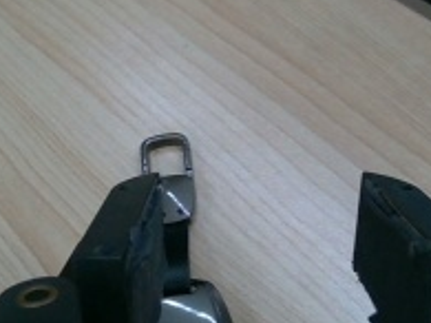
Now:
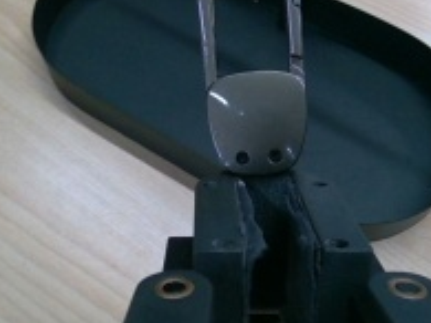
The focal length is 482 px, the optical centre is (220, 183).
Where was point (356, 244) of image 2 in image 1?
on the gripper
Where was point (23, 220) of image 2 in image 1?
[186, 2]
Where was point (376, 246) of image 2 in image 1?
out of view
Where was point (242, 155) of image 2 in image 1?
moved
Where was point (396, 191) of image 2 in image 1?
out of view
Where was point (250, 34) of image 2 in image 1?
out of view
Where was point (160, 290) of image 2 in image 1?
on the gripper
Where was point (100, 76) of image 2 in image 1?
out of view
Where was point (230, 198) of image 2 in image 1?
on the gripper
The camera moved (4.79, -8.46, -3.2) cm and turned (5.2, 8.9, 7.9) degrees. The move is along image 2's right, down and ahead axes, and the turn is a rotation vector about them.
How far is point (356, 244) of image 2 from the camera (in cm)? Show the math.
Match in image 1: it moves with the camera, so can't triangulate
Estimated depth ~ 8.0 cm
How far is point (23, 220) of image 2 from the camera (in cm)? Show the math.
Match in image 1: (186, 2)
Lens distortion: small
Without the rotation = (186, 2) rotated by (-5.2, -8.9, -7.9) degrees = (90, 58)
Parallax in y = 58 - 220 = -162 px
Pixels from centre = 58 - 183 = -125 px
Depth = (focal length * move down - pixels from centre * move ahead) / parallax = (482 * (-8.46) - (-125) * (-3.2)) / (-162) = (-4077.72 - 400) / (-162) = -4477.72 / (-162) = 27.6 cm
